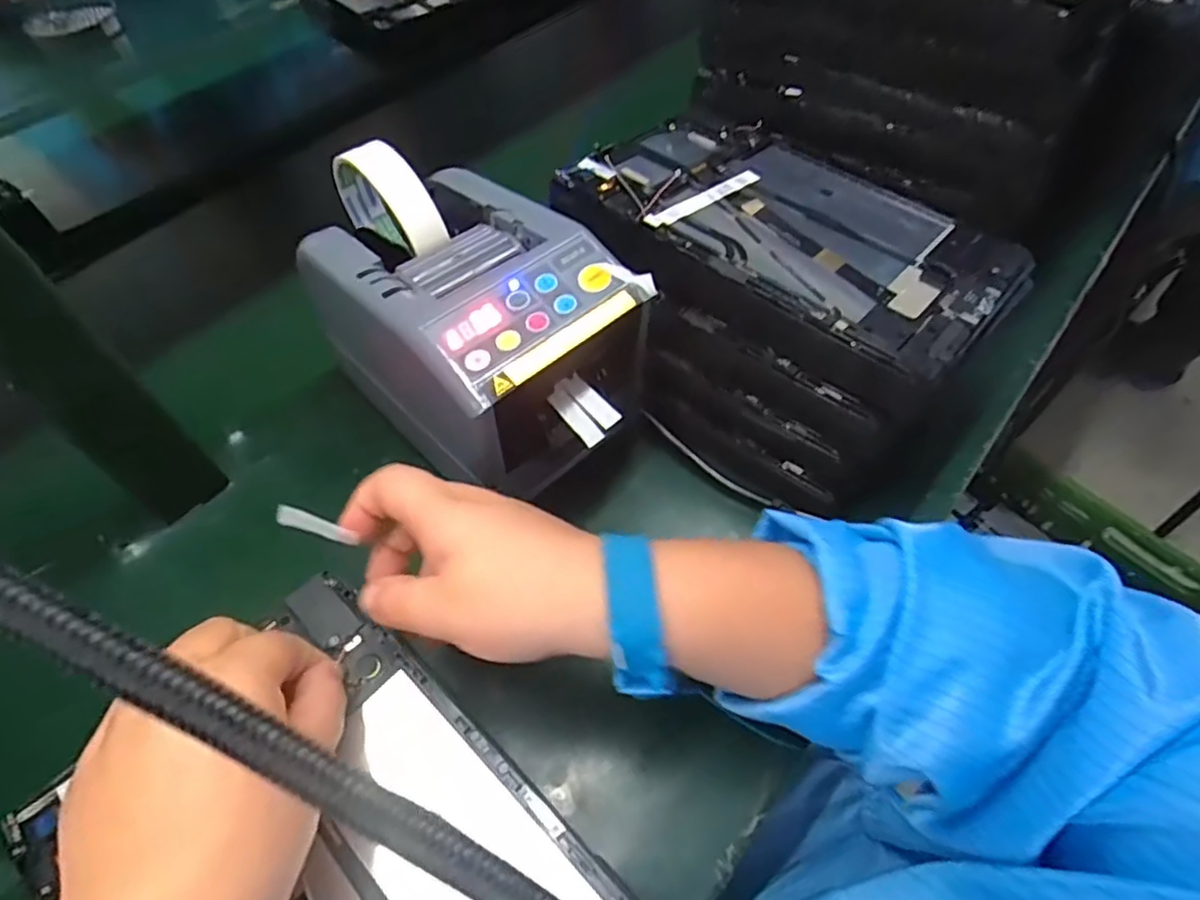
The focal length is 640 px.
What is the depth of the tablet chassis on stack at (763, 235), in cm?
37.0
